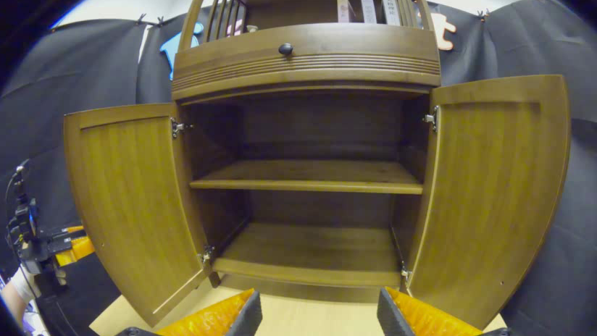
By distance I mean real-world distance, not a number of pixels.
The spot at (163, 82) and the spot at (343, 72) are 0.996 m apart.
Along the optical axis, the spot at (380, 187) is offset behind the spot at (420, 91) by 0.064 m.
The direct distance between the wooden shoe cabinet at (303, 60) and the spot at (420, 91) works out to 0.223 m.
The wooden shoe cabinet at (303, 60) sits 0.392 m from the camera.
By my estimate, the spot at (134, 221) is 0.376 m from the camera.
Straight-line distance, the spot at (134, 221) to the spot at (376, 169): 0.594 m.
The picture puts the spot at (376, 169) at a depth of 0.589 m.
